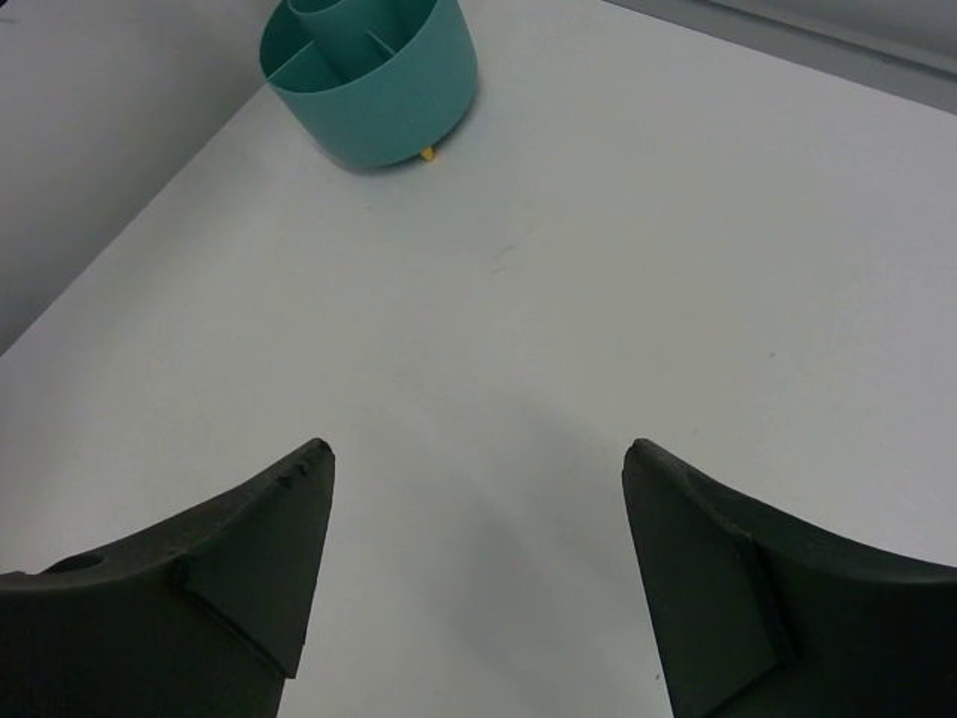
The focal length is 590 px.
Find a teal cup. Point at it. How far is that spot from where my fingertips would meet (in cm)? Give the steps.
Where the fingertips would meet: pixel (478, 455), depth ≈ 14.9 cm
Teal cup: pixel (377, 75), depth ≈ 37.2 cm
Forward = object depth − fingertip depth = 37.2 − 14.9 = 22.3 cm
Right of the fingertips ≈ -6.7 cm
Down from the fingertips ≈ -20.6 cm
Total distance = √(forward² + right² + down²) = √(22.3² + (-6.7)² + (-20.6)²) = 31.1 cm
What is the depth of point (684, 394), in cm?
32.7
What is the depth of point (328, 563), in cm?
35.7
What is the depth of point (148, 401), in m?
0.458
